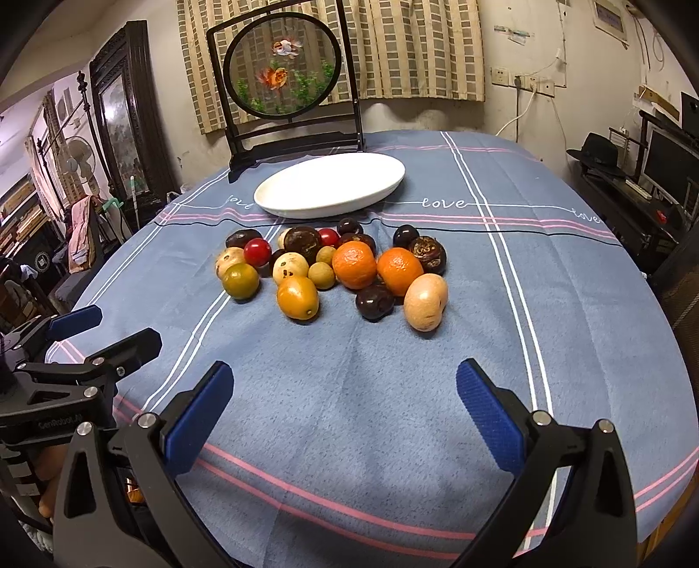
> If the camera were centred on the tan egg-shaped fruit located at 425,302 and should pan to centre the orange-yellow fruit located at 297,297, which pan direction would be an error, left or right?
Right.
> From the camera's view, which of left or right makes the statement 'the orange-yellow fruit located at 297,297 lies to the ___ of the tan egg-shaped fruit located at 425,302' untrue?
Right.
